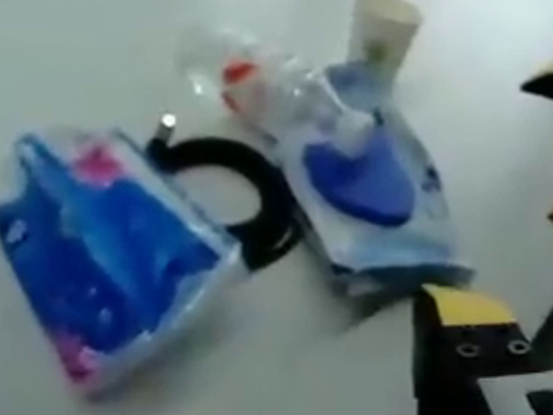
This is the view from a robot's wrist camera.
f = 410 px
- what's the gap in depth from the point at (210, 137) to the point at (517, 18)
Measure in inches. A rough figure will do.
= 14
- I'd like the distance from the camera to the point at (323, 152). Measure in inches. A rough figure will do.
= 12
- nearer the camera? the point at (93, 367) or the point at (239, 260)
= point at (93, 367)
- So how far away from us is the point at (27, 248) in this picture? Measure in inches. A rough figure will do.
= 8
- Depth reading at the point at (189, 360)? Measure in inches. A rough figure will do.
= 8
- What distance separates the point at (27, 248) from the point at (239, 260)? Measure in inches. A rough figure will do.
= 5
